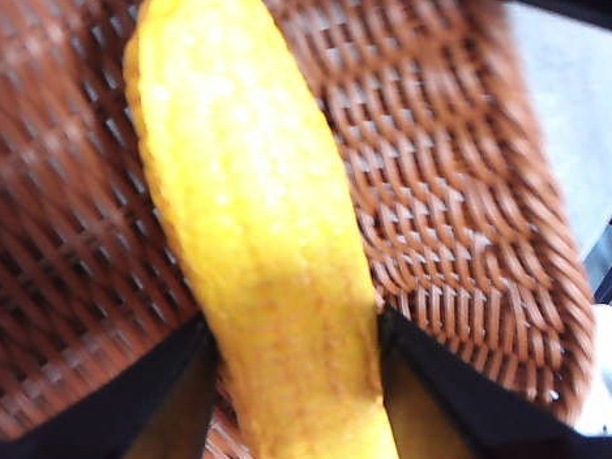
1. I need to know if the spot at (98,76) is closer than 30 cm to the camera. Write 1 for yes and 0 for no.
1
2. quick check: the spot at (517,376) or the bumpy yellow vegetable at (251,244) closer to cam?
Of the spot at (517,376) and the bumpy yellow vegetable at (251,244), nearest the camera position is the bumpy yellow vegetable at (251,244).
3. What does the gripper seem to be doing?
Picking up or placing an item
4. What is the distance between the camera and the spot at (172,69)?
Judging by eye, the spot at (172,69) is 10.8 cm from the camera.
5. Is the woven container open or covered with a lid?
Open
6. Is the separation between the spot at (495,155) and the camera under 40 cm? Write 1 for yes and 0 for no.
1
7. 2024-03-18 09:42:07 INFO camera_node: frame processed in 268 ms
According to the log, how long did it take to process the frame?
The frame took 268 ms to process.
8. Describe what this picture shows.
A long, bumpy yellow object that looks like corn is between dark gripper fingers, over a brown woven basket.
